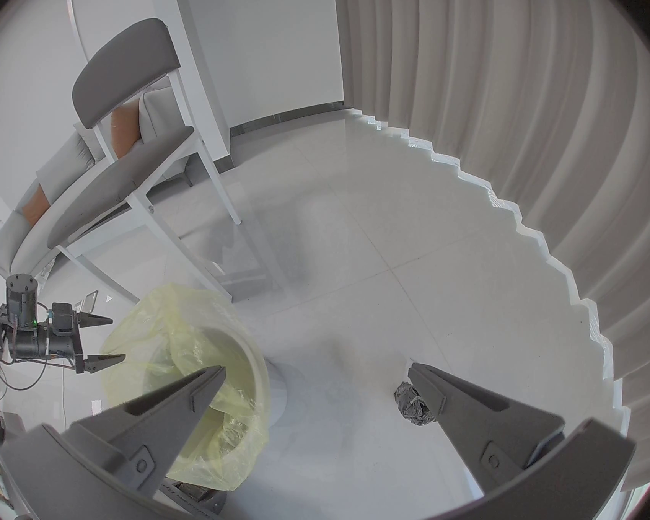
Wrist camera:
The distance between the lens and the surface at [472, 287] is 0.537 m.
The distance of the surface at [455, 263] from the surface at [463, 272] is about 0.042 m.
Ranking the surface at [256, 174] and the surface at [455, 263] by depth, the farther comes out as the surface at [256, 174].
